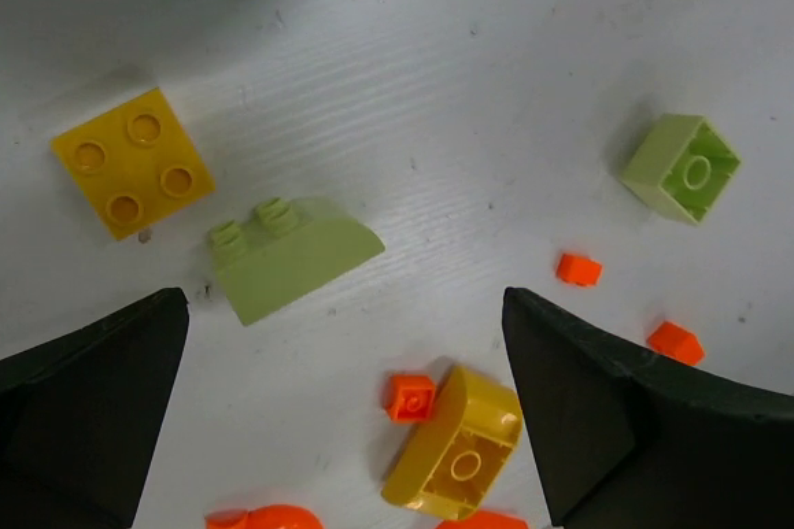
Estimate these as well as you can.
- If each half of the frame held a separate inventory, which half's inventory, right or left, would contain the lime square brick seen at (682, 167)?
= right
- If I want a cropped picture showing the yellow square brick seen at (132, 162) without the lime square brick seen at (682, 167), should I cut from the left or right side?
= right
